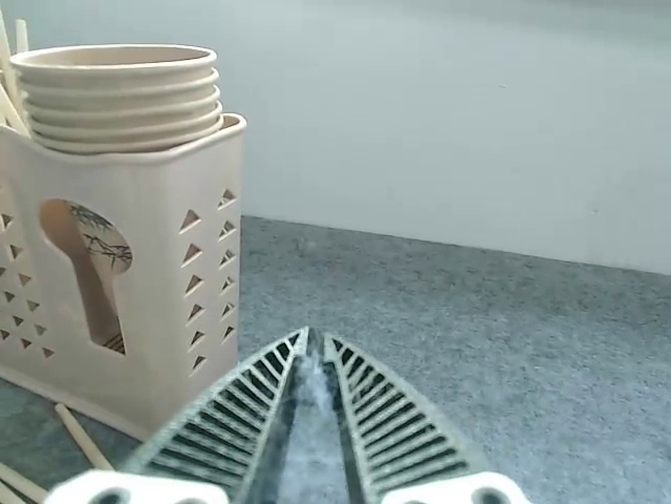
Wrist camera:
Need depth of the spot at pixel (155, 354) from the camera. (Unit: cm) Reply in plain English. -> It's roughly 21.5 cm from the lens.
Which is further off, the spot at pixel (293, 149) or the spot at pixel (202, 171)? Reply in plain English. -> The farther one is the spot at pixel (293, 149).
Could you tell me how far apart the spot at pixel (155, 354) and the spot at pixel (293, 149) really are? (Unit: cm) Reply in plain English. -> 28.2 cm
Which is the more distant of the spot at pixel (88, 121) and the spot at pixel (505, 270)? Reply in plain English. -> The spot at pixel (505, 270) is farther.
